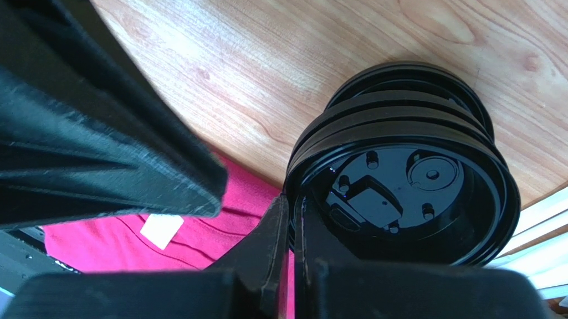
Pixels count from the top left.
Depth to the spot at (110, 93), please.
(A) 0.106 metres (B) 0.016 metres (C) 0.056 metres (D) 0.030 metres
(A)
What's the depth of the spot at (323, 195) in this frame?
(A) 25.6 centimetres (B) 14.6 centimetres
(B)
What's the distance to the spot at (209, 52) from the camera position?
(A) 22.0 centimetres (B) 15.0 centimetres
(A)
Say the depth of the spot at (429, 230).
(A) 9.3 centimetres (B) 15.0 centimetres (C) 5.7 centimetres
(B)
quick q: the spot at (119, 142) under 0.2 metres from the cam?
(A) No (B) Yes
(B)
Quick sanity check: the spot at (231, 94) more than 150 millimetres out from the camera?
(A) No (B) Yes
(B)
